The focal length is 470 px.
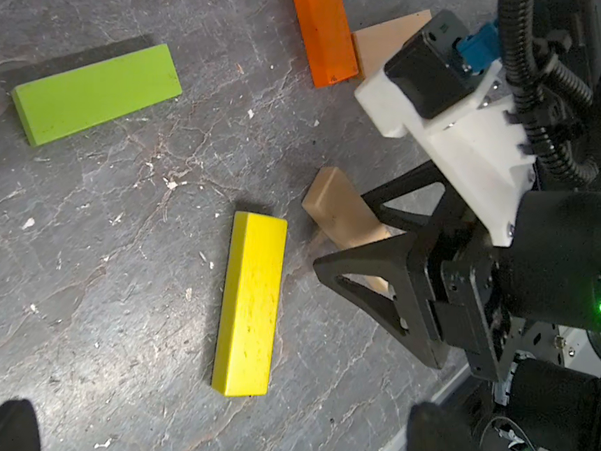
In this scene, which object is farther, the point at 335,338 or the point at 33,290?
the point at 335,338

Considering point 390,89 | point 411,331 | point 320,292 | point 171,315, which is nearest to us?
point 390,89

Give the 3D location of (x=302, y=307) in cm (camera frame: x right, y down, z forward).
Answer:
(-0.1, 4.5, 30.1)

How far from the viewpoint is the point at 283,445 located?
29.5cm

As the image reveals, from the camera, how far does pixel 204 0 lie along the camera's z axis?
238 mm

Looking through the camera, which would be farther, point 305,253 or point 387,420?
point 387,420

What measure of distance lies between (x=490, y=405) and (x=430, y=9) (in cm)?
30.7

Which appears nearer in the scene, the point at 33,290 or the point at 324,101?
the point at 33,290

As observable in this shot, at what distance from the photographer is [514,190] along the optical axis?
22.1cm

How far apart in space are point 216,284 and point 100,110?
0.356ft

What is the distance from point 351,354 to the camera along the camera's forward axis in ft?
1.09

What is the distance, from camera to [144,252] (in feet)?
0.74

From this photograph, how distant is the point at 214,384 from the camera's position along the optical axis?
254 mm

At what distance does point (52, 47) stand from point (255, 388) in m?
0.19

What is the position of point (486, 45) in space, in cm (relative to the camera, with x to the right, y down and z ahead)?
(7.6, -7.2, 20.7)

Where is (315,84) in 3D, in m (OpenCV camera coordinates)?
(0.008, -0.085, 0.296)

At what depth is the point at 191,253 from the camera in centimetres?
24.4

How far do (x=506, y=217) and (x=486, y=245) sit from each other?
0.01 metres

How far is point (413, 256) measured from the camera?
0.804ft

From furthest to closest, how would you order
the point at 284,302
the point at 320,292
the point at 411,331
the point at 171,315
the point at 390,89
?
1. the point at 320,292
2. the point at 284,302
3. the point at 411,331
4. the point at 171,315
5. the point at 390,89

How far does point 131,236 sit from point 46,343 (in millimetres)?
57

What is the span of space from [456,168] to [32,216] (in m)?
0.18

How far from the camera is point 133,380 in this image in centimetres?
22.6
